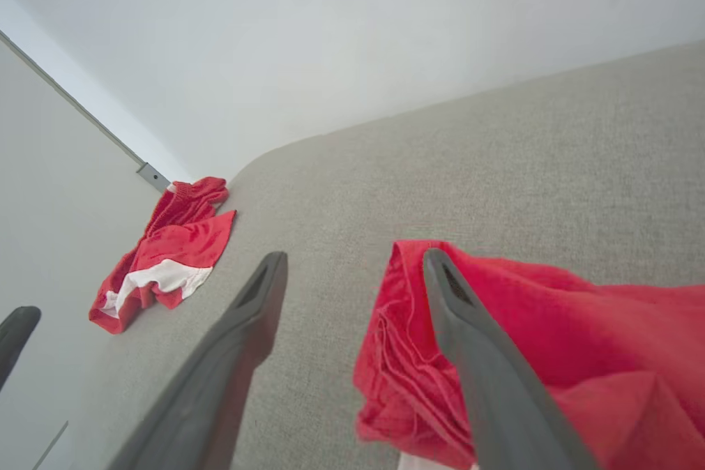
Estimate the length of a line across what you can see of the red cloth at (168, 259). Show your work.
Real size ≈ 25.6 cm
Edges: (119, 332), (222, 179)
Size in the image = √((222 − 119)² + (332 − 179)²) = 184 px
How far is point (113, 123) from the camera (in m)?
0.997
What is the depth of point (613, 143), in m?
0.197
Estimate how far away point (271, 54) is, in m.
0.609
